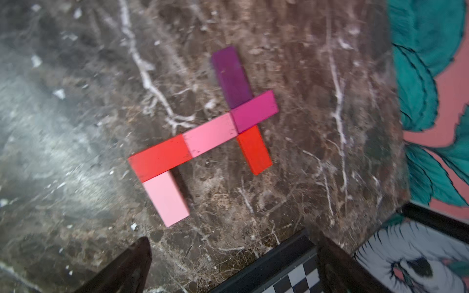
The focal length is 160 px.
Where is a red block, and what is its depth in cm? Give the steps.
Position in the image: (253, 149)
Edges: (246, 130), (263, 170)
Size in pixels = √((263 − 246)² + (170 − 130)²) = 43 px
Physical size ≈ 5.8 cm
Depth = focal length × physical size / size in pixels = 160 × 5.8 / 43 = 21.6 cm
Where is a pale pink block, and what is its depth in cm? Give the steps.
Position in the image: (166, 198)
Edges: (155, 176), (179, 220)
Size in pixels = √((179 − 155)² + (220 − 176)²) = 50 px
Physical size ≈ 5.9 cm
Depth = focal length × physical size / size in pixels = 160 × 5.9 / 50 = 18.9 cm
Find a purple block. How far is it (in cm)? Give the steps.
Position in the image: (231, 76)
Edges: (218, 82), (245, 71)
Size in pixels = √((245 − 218)² + (82 − 71)²) = 29 px
Physical size ≈ 3.4 cm
Depth = focal length × physical size / size in pixels = 160 × 3.4 / 29 = 18.8 cm
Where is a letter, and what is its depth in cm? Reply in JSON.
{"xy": [210, 134], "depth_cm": 19.6}
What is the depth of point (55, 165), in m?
0.166
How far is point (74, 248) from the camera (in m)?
0.185
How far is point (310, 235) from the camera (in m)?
0.305
